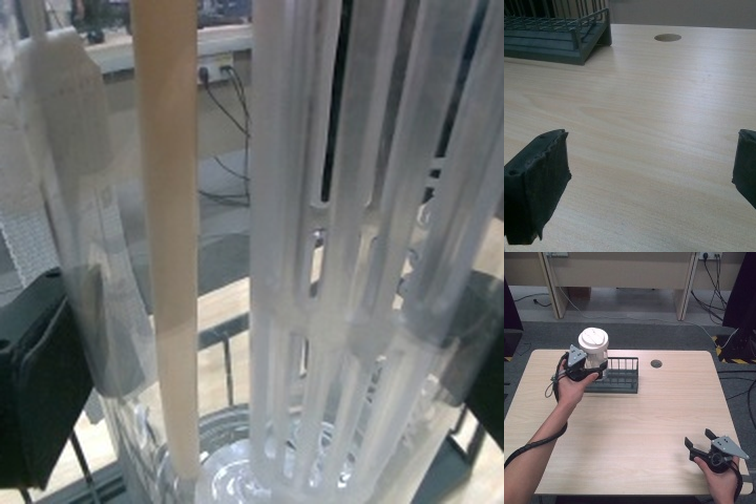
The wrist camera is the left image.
How far from the camera would you say the surface at (7, 410) is? 2.5 inches
depth from camera for the surface at (108, 448) 11.0 inches
How far away from the viewer does the surface at (441, 460) sit? 10.0 inches
Compute the depth of the surface at (1, 249) in camera coordinates. 70.0 inches
Measure how far the surface at (7, 410) and the surface at (108, 448) are from each other. 9.6 inches
